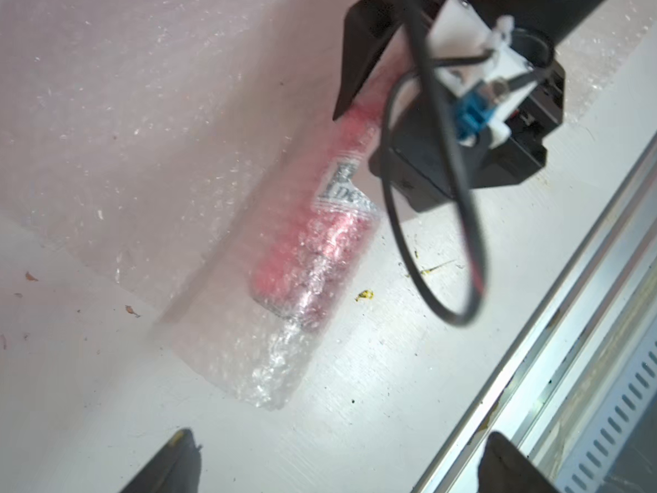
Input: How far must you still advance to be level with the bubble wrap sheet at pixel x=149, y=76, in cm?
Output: 20.9
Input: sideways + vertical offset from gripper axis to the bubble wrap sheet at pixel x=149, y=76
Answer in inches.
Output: left by 4.9, up by 2.7
